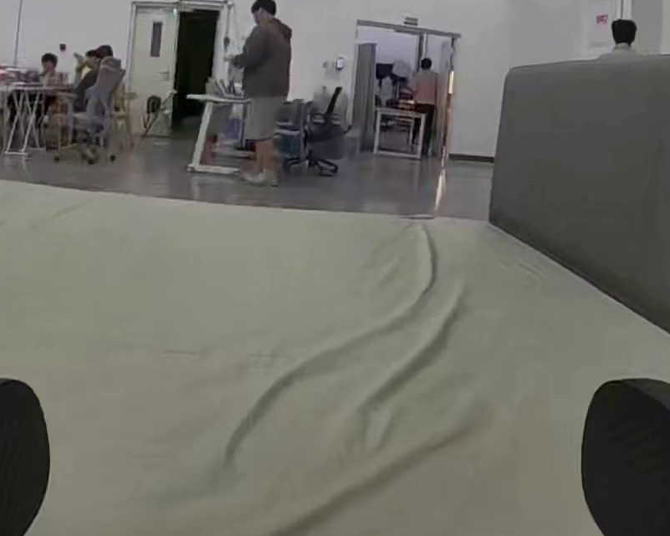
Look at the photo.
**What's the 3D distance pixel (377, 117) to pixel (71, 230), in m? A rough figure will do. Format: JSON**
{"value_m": 6.59}

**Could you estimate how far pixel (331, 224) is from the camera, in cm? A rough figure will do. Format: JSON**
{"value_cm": 134}

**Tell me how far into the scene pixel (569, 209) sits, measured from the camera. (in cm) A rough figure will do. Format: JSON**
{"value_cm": 107}

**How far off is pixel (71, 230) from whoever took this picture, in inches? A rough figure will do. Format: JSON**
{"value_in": 39}

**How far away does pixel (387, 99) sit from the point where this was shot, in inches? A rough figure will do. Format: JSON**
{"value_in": 280}

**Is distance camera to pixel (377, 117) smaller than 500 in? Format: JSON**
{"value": true}

